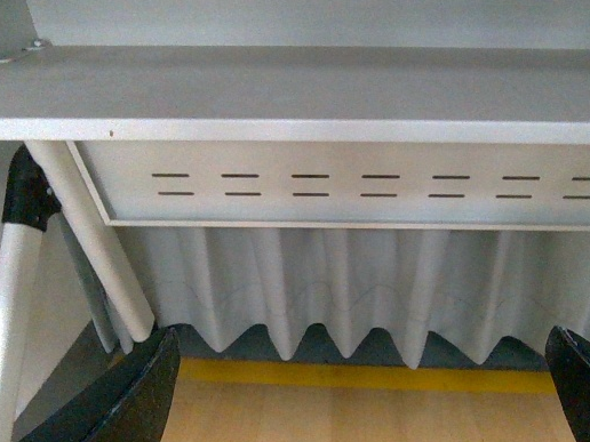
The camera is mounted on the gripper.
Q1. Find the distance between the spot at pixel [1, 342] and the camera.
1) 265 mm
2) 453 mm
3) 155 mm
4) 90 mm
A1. 2

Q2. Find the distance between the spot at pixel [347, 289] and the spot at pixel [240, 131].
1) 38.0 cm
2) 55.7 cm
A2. 1

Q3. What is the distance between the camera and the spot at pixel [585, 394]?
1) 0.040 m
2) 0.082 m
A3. 2

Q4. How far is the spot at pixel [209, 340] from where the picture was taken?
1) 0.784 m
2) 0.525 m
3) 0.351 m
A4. 1

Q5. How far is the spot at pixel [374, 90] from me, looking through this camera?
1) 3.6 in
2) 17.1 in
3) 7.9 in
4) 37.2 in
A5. 2

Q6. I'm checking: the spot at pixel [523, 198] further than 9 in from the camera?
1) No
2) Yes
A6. 2

